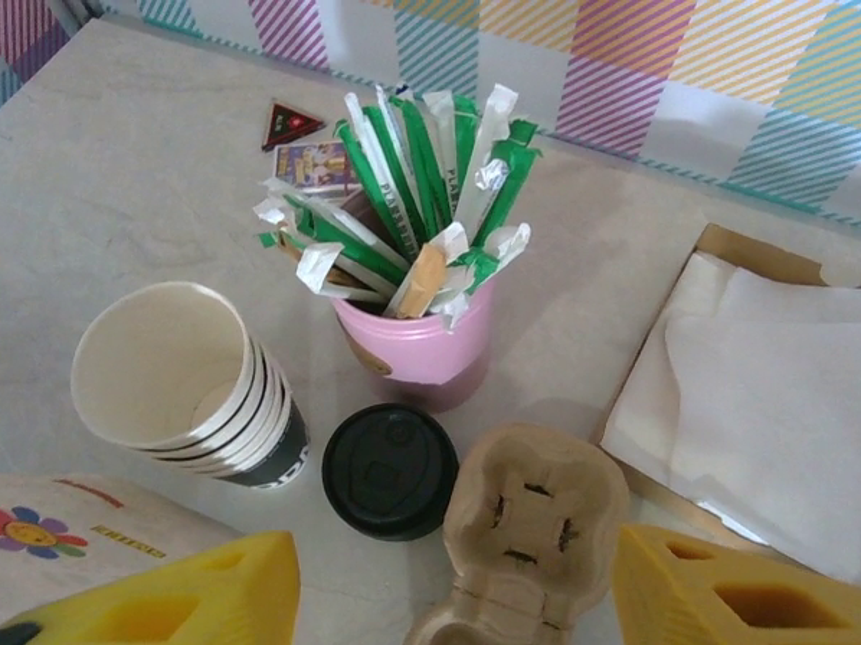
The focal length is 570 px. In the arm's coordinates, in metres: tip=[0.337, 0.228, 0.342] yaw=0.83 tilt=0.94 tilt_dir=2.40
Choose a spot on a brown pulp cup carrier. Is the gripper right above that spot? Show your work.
Brown pulp cup carrier: at (534, 514)
Spot straight below the gripper: (451, 617)
Gap right in the picture ≈ 0.057 m
Gap up in the picture ≈ 0.063 m
Picture right, in the arm's axes = (cos(yaw), sin(yaw)) = (cos(0.83), sin(0.83)) = (0.675, 0.738)
Picture up, in the arm's axes = (-sin(yaw), cos(yaw)) = (-0.738, 0.675)
Move = gap right · picture right + gap up · picture up = 0.057 · (0.675, 0.738) + 0.063 · (-0.738, 0.675) = (-0.008, 0.085) m
Goal = tip + move = (0.337, 0.228) + (-0.008, 0.085) = (0.329, 0.313) m
Length of the move = √((-0.008)² + 0.085²) = 0.085 m
Lined up (within 0.02 m)? 0.085 ≥ 0.02, so no
